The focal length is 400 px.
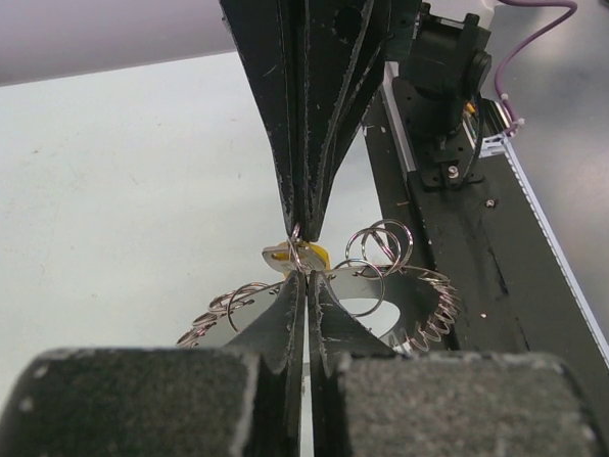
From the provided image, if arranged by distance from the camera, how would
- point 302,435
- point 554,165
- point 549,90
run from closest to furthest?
point 302,435 → point 554,165 → point 549,90

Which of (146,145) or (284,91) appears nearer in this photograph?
(284,91)

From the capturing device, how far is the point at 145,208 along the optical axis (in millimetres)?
498

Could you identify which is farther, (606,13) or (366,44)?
(606,13)

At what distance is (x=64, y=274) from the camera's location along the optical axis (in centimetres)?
45.6

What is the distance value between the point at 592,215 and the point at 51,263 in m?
0.61

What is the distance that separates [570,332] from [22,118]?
0.79 meters

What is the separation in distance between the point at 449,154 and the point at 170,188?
0.35m

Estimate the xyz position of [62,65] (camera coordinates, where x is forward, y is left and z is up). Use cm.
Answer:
(74.0, 44.6, 30.0)

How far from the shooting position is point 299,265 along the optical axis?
0.17 metres

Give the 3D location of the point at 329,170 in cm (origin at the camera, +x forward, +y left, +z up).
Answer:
(15.3, -1.0, 2.2)

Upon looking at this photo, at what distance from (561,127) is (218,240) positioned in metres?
0.44

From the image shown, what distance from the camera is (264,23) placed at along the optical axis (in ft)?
0.40

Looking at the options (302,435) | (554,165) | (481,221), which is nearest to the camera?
(302,435)

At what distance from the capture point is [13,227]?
19.84 inches

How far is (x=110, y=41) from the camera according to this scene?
2.333 feet

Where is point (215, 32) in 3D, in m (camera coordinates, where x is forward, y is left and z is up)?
(0.712, 0.159, 0.349)

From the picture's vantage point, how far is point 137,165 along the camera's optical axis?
543 millimetres

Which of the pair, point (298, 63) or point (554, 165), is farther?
point (554, 165)

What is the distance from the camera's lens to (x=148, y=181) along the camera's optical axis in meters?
0.52

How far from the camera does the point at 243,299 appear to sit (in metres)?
0.19

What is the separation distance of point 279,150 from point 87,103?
0.62m

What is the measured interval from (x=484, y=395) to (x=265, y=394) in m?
0.02
